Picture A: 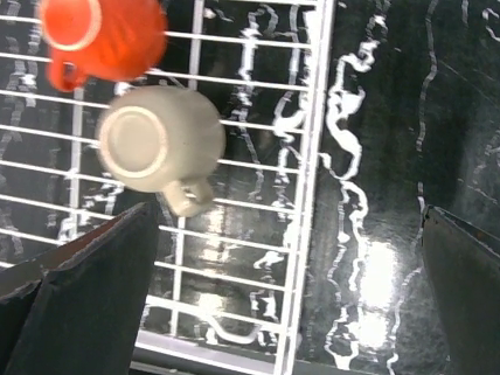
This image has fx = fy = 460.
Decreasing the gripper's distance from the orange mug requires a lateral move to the left.
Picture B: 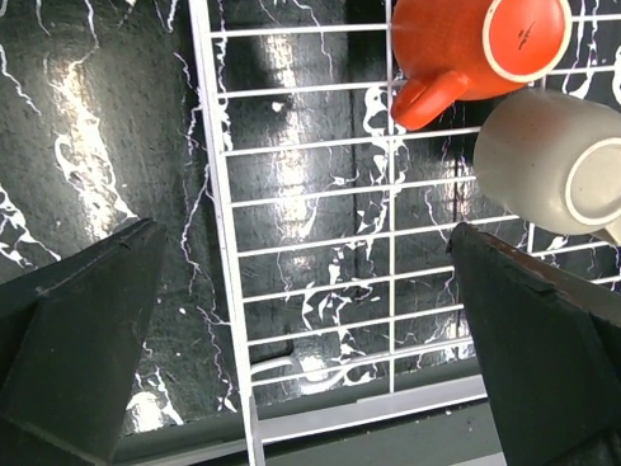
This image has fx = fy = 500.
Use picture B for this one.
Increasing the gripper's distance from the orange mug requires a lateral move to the left.
